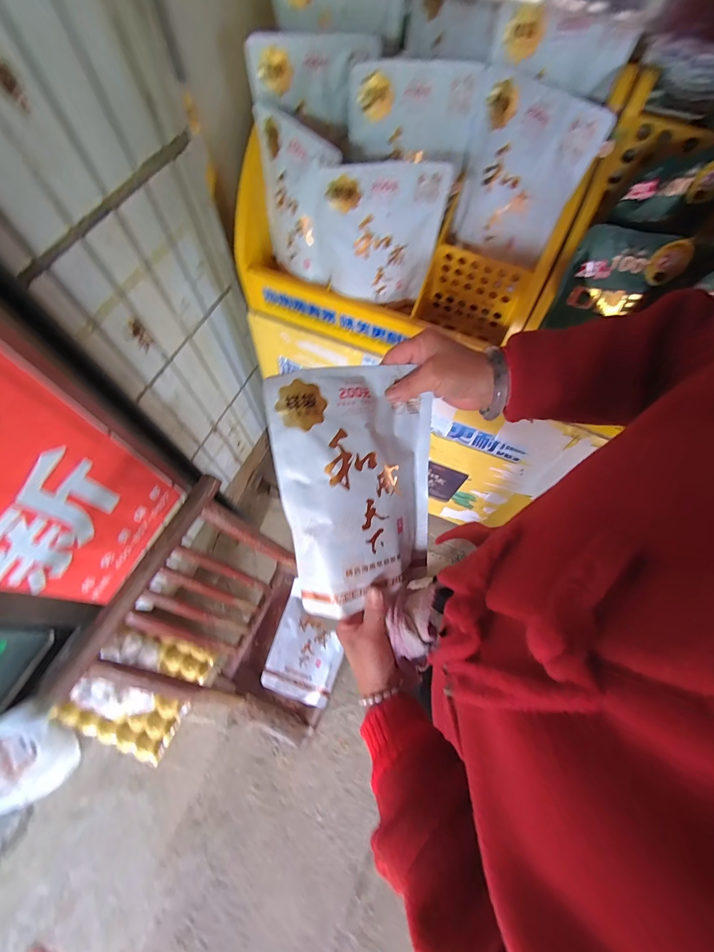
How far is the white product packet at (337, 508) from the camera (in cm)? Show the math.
Endpoints: (307, 369), (344, 619)
True size ~ 26.3 cm
Size in pixels = sqrt((344 - 307)**2 + (619 - 369)**2) = 253 px
Focal length ~ 370 px
Depth = focal length * true size / size in pixels = 370 * 26.3 / 253 = 38.5 cm
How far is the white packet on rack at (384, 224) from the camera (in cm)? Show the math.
Endpoints: (384, 161), (384, 305)
True size ~ 20.9 cm
Size in pixels = 305 - 161 = 144 px
Depth = focal length * true size / size in pixels = 370 * 20.9 / 144 = 53.7 cm
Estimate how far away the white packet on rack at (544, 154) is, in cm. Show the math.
Endpoints: (552, 86), (490, 256)
True size ~ 24.6 cm
Size in pixels = sqrt((552 - 490)**2 + (256 - 86)**2) = 181 px
Depth = focal length * true size / size in pixels = 370 * 24.6 / 181 = 50.3 cm
